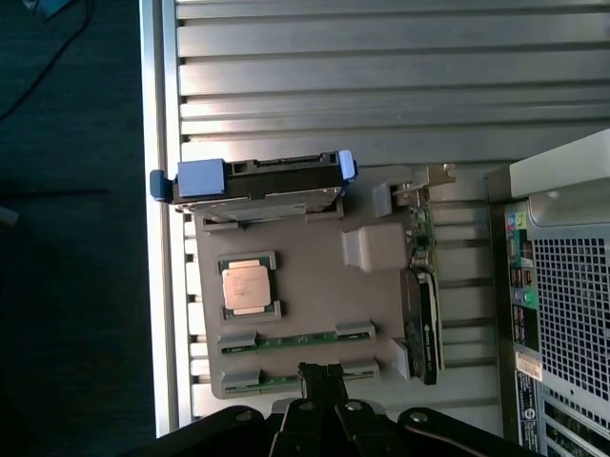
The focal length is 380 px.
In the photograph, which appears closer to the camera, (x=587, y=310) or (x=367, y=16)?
(x=587, y=310)

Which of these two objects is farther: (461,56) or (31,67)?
(31,67)

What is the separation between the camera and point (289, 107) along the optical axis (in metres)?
0.381

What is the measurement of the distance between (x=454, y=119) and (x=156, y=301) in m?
0.353

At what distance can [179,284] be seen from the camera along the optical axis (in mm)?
371

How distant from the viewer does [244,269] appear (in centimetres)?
35.0

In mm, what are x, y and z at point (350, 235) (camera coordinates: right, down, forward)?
(41, 2, 332)

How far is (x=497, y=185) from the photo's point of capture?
346 millimetres

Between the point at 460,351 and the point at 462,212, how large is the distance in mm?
140

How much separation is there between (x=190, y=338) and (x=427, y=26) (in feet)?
1.314

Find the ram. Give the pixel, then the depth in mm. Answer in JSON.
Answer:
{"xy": [272, 384], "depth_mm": 347}

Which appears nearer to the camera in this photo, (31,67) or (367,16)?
(367,16)

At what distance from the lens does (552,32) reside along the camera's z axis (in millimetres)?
388

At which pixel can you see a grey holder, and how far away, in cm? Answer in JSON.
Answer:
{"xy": [314, 286], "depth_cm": 36.4}

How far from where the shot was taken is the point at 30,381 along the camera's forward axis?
1.192 m

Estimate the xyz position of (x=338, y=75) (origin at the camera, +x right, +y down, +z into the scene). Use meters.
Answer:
(0.035, -0.161, 0.383)

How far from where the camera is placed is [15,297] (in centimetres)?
120.4

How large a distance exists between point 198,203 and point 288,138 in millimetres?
183

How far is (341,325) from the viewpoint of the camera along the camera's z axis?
1.179ft
